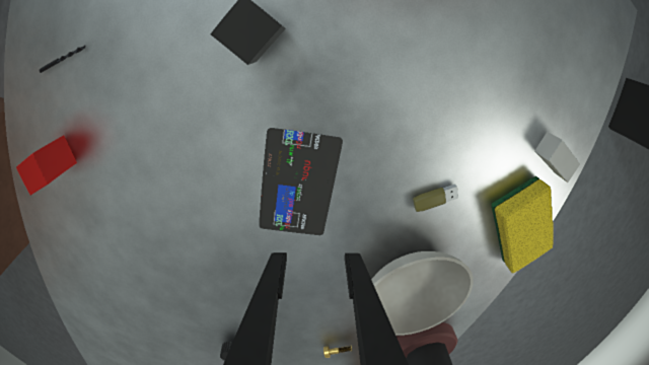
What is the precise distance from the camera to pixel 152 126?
0.19 m

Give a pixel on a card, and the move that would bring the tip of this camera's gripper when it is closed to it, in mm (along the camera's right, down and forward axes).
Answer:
[298,180], offset (-15, -38, 73)

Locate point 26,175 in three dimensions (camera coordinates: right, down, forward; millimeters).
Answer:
(-249, -6, 153)

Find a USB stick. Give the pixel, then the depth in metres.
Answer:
(435, 198), 0.223 metres

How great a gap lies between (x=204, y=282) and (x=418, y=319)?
224 millimetres

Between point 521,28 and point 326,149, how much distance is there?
0.601 feet

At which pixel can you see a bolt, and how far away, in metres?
(335, 350), 0.314 metres

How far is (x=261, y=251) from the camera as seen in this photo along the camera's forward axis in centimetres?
24.8

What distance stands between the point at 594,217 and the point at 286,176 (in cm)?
177.7

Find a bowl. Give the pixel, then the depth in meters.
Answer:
(422, 290), 0.278 meters

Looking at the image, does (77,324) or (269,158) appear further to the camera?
(77,324)

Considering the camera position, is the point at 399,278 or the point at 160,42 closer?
the point at 160,42

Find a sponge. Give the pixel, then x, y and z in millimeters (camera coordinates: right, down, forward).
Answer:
(524, 223), at (183, 38, 222)

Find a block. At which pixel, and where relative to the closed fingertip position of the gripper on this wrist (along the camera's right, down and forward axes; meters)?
(247,30), offset (-0.038, -0.120, -0.002)

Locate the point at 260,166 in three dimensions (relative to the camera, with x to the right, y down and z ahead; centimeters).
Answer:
(-4.7, -1.2, 21.1)

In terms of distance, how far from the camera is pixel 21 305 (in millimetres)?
1298

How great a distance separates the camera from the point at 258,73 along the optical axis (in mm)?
180

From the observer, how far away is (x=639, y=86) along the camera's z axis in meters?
0.69

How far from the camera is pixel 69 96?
6.72 inches

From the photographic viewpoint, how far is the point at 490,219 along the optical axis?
24.7cm

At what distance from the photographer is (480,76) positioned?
7.33 inches

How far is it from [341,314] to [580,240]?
1695 mm
